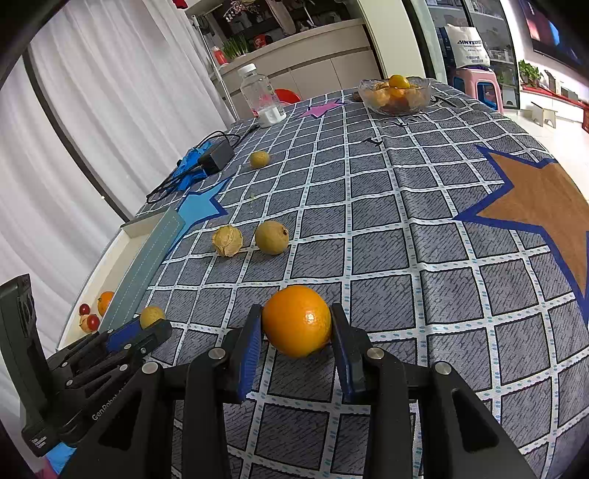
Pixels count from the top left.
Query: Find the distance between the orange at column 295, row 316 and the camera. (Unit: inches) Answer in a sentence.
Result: The camera is separated from the orange at column 295, row 316 by 3.9 inches.
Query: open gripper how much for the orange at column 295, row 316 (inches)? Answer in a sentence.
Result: The orange at column 295, row 316 has a width of 1.3 inches.
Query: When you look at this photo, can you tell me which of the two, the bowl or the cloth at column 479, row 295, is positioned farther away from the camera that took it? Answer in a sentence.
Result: In this photo, of the bowl and the cloth at column 479, row 295, the more distant one is the bowl.
